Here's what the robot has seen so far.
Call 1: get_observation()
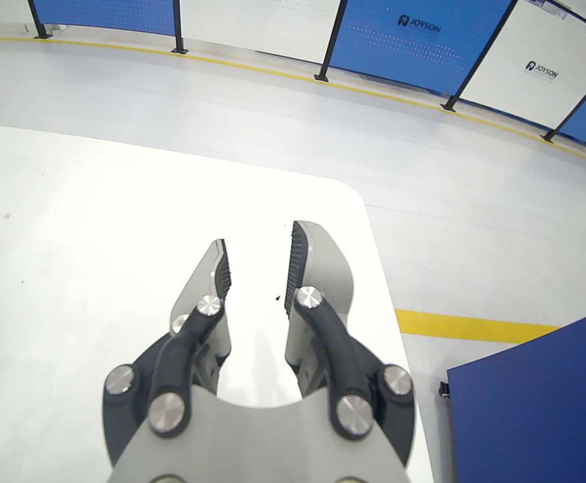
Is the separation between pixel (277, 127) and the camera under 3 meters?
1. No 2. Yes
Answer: 2
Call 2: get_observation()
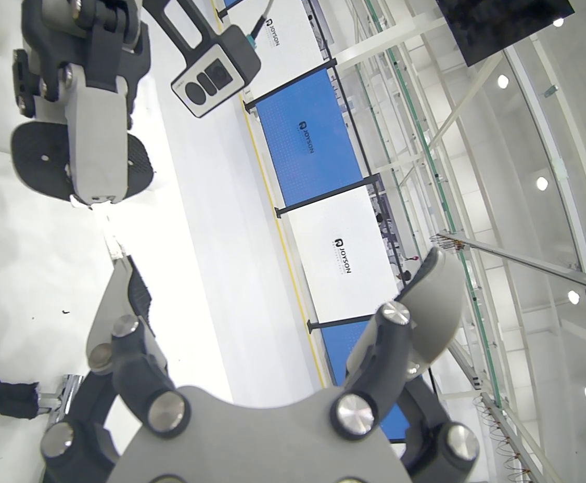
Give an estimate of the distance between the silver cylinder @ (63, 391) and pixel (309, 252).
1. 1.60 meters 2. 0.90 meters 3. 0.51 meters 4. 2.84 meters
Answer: 4
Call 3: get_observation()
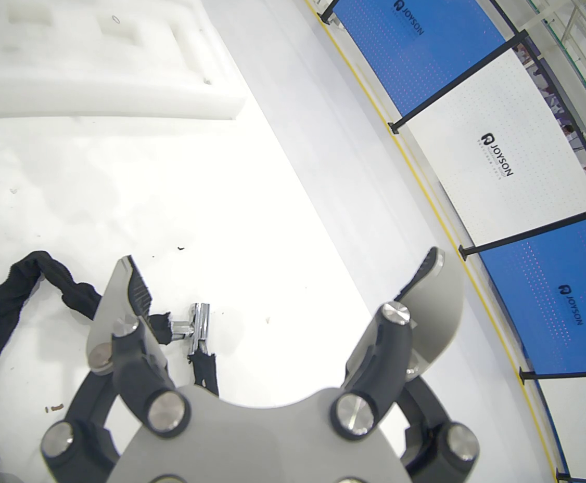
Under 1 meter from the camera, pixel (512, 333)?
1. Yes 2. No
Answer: 2
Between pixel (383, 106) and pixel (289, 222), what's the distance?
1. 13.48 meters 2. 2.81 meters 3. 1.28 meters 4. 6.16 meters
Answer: 2
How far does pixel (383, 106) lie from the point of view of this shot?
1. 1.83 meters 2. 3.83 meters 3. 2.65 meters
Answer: 3
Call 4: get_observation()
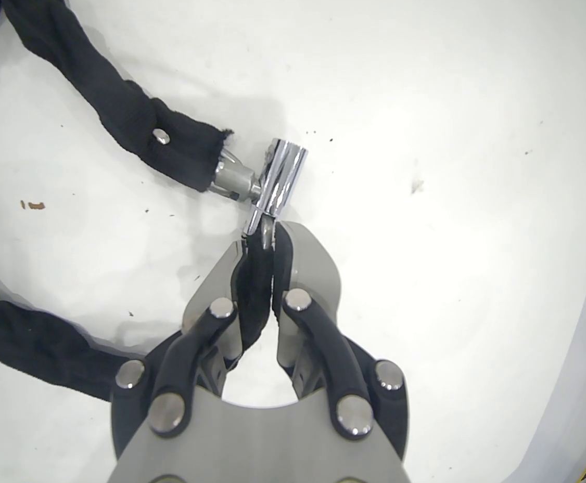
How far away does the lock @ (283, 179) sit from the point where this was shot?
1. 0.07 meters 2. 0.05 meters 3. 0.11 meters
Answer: 3
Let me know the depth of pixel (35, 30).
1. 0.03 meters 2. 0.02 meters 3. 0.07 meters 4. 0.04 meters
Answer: 3
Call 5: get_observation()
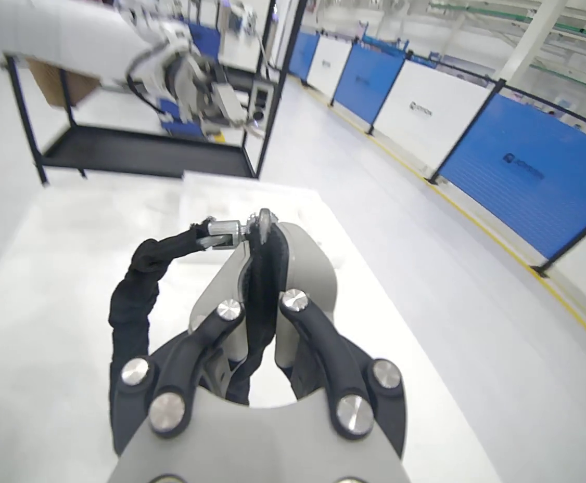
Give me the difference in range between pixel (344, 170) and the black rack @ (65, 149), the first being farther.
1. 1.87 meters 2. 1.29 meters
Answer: 1
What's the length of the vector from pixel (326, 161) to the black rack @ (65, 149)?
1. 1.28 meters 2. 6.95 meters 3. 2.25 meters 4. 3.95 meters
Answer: 3
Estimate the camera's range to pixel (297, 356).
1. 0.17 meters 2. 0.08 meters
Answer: 2
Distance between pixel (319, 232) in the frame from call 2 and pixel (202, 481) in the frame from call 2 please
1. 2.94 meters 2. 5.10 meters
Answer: 1
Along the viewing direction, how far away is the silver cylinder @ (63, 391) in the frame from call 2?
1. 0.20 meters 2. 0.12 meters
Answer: 1
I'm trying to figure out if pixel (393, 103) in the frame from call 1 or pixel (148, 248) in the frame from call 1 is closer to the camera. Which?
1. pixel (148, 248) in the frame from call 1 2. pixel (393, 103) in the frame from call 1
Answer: 1
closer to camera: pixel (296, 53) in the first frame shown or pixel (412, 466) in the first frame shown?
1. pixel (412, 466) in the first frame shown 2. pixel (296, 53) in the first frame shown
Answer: 1
